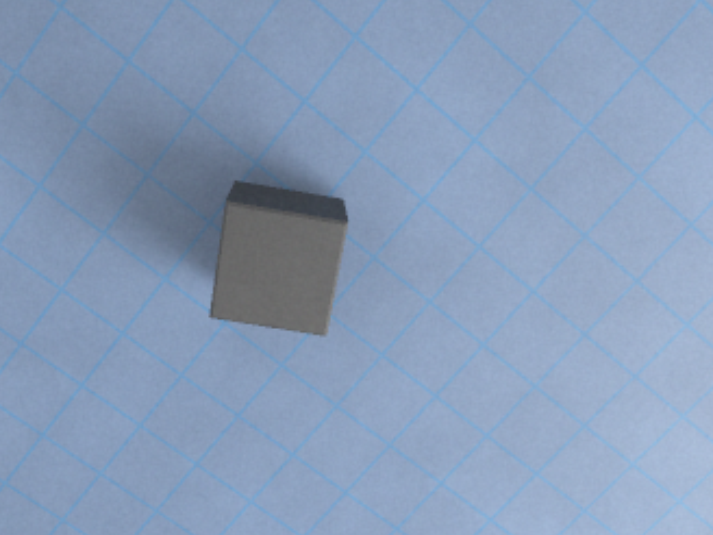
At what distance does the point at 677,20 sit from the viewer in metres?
0.212

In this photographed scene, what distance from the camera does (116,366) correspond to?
0.228 meters

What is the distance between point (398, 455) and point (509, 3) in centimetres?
12.4

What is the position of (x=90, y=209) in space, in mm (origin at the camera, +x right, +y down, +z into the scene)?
(-69, -15, 216)

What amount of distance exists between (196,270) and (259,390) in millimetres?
38

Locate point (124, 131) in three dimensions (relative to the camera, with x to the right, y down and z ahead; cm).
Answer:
(-5.8, -3.4, 21.1)

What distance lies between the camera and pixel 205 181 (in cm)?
21.6

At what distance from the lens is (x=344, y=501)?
0.799 ft

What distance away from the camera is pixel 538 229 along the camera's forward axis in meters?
0.225

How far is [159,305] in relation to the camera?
224 millimetres

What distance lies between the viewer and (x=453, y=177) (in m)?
0.219

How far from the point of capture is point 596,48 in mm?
213

